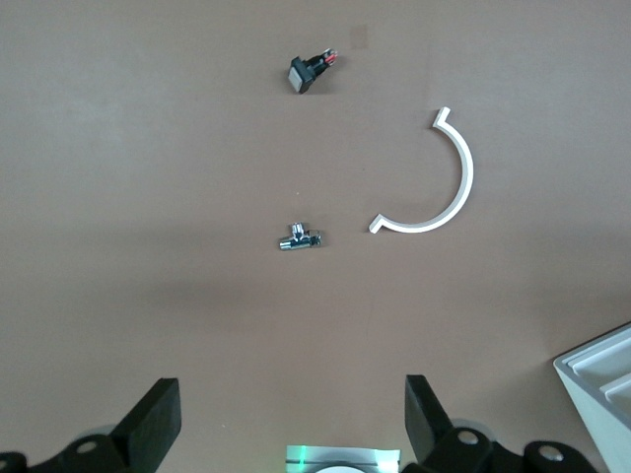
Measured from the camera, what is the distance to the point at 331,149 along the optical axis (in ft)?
1.759

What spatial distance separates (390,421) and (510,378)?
0.202 m

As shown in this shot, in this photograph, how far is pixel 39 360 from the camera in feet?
2.035

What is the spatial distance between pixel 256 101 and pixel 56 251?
1.254 feet

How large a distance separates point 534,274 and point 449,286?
0.418 ft

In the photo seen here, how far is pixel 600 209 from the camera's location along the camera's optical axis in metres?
0.542

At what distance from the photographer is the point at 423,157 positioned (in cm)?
53.4

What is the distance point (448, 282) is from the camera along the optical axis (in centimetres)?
57.2

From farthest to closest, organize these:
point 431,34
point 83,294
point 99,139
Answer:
point 83,294 → point 99,139 → point 431,34

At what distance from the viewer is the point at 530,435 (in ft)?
2.041

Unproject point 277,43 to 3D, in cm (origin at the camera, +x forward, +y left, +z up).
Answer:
(51.0, 5.5, 26.4)

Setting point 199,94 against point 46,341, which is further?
point 46,341

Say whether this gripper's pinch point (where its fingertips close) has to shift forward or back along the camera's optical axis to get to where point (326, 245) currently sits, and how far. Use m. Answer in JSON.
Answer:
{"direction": "forward", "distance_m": 0.401}

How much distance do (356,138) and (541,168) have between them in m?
0.264

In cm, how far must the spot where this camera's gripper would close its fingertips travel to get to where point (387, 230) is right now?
41.6

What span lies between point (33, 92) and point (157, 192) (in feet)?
0.709

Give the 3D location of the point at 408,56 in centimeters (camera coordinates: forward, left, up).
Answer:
(50.8, -12.0, 24.6)

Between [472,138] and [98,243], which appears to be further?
[98,243]

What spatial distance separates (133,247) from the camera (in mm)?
575

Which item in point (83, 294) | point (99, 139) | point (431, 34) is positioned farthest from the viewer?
point (83, 294)

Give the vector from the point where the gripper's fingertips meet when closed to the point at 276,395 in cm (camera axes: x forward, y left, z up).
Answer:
(45.7, 5.8, -19.0)

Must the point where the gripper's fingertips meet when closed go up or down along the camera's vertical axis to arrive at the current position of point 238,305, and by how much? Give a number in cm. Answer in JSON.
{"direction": "down", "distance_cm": 3.8}

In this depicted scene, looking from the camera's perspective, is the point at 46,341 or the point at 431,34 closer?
the point at 431,34

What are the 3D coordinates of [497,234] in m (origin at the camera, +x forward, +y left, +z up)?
(0.554, -0.260, 0.010)

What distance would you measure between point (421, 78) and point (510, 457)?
0.503 m

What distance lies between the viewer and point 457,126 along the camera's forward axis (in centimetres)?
52.4

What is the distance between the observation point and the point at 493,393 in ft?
1.996
